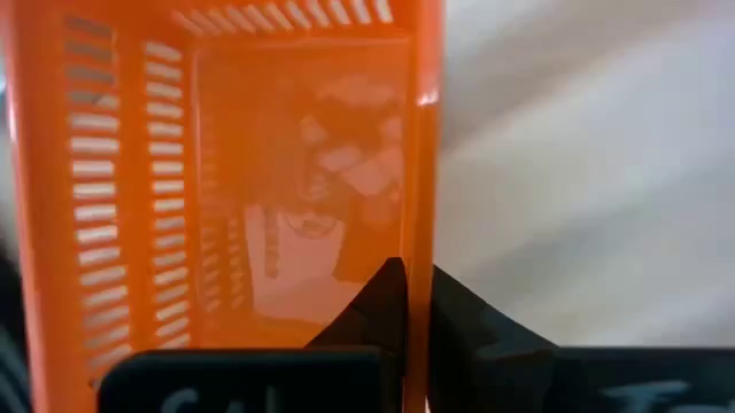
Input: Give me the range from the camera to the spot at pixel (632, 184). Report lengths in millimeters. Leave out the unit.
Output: 132
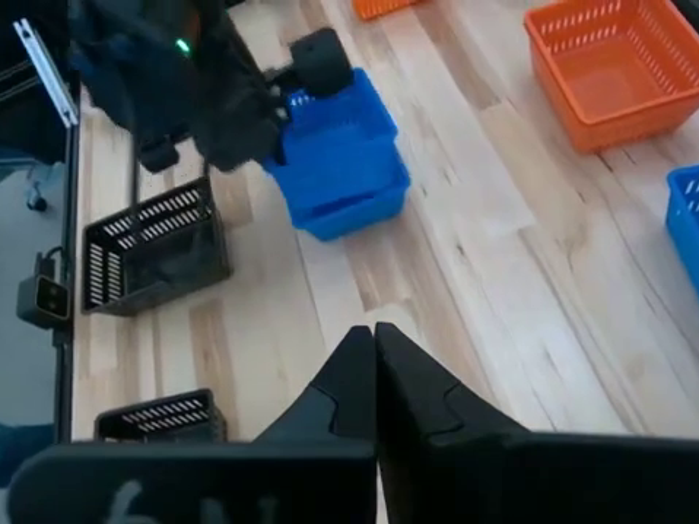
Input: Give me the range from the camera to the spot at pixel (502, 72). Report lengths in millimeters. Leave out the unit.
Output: 534
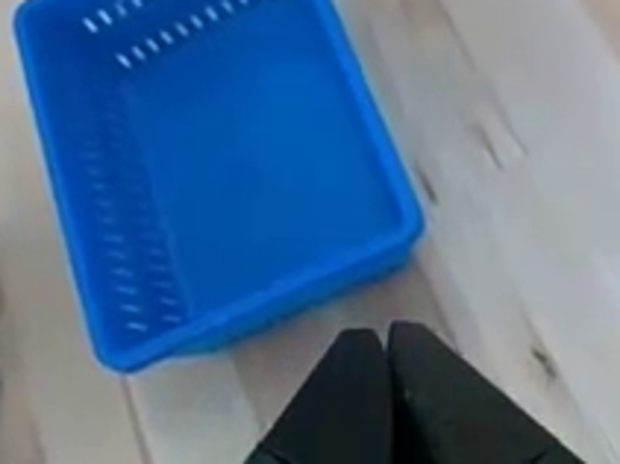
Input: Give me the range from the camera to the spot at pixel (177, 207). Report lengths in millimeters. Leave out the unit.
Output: 385
